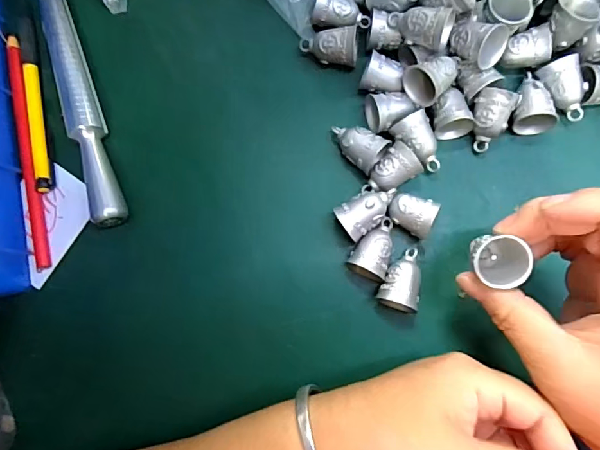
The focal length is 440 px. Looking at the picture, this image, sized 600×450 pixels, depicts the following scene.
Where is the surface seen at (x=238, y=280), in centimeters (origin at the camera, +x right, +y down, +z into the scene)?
(-4.1, 3.7, 29.4)

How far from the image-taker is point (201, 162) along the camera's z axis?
300 mm

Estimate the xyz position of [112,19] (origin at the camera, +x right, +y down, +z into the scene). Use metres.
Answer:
(-0.132, -0.145, 0.310)

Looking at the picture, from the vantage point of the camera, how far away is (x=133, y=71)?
0.304 meters

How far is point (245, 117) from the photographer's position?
0.299 metres

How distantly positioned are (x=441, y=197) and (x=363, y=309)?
87 mm

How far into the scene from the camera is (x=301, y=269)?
11.25 inches

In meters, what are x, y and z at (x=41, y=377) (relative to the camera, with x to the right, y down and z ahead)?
(-0.170, 0.100, 0.288)

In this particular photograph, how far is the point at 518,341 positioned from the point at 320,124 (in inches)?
6.86

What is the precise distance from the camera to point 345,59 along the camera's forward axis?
27.9 centimetres

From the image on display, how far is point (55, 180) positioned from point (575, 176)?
33.7cm

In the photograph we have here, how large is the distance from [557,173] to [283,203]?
0.575 ft

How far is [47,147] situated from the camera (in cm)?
29.5

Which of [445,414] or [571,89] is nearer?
[445,414]

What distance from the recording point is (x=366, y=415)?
191mm

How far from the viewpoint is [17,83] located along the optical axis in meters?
0.294

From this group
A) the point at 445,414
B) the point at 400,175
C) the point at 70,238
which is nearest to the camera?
the point at 445,414

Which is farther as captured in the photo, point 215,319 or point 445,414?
point 215,319

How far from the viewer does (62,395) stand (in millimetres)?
289

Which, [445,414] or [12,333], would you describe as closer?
[445,414]

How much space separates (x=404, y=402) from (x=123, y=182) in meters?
0.221

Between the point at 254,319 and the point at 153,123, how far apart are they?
149 mm

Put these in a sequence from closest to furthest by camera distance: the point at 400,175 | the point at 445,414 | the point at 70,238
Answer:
the point at 445,414 → the point at 400,175 → the point at 70,238
